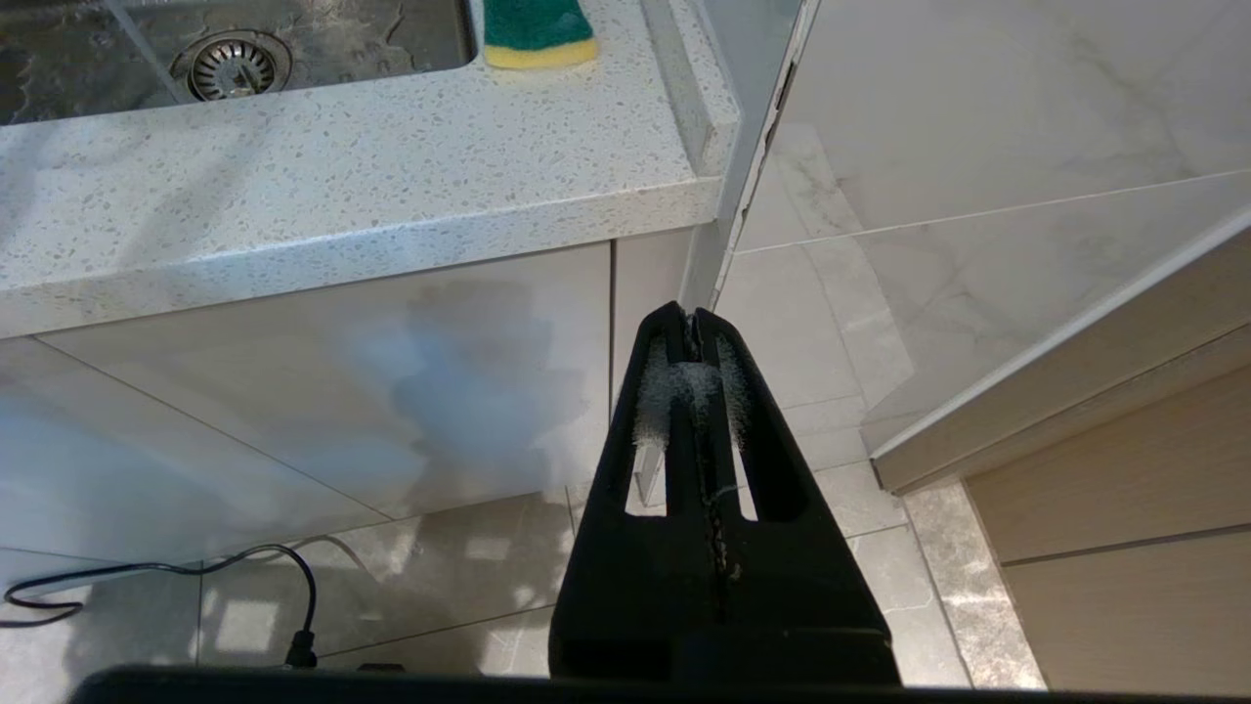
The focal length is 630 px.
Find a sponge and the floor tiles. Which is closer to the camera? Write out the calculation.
Sponge: at (535, 27), depth ~ 32.4 cm
Floor tiles: at (840, 372), depth ~ 60.3 cm
Comparison: 32.4 < 60.3
Answer: sponge
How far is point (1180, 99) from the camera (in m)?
0.306
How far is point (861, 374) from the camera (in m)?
0.622
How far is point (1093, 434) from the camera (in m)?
0.746
